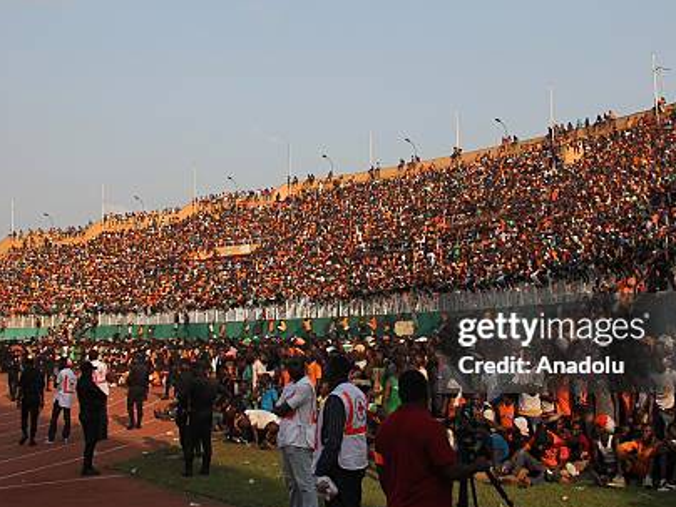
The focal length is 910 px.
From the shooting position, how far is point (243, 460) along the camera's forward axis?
1553cm

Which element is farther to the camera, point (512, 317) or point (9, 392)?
point (9, 392)

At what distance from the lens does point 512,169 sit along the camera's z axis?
46599mm

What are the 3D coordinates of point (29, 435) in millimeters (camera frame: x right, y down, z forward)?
(-6951, 4105, 20691)

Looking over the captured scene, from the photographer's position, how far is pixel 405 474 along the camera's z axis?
5502 millimetres

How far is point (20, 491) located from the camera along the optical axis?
43.5 feet

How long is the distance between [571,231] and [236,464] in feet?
60.8

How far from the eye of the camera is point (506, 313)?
16.2 meters

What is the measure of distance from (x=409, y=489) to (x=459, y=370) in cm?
897

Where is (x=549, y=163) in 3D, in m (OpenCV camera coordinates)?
(10.50, -4.48, 45.08)

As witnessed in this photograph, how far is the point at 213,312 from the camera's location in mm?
43960

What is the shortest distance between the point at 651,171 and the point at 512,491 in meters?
25.7

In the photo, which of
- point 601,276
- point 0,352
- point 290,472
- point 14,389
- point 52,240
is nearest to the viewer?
point 290,472

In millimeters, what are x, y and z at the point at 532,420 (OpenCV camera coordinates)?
(2738, 2349, 12833)

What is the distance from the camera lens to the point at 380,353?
19.7 meters

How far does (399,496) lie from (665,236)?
60.3ft

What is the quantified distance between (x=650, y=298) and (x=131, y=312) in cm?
3854

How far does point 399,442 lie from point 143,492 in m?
8.20

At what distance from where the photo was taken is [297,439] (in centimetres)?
980

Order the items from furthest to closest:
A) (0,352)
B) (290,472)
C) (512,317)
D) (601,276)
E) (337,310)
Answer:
(0,352), (337,310), (601,276), (512,317), (290,472)

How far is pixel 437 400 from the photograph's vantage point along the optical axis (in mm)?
14171

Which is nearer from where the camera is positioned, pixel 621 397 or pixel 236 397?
pixel 621 397

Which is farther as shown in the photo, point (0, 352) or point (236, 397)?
point (0, 352)
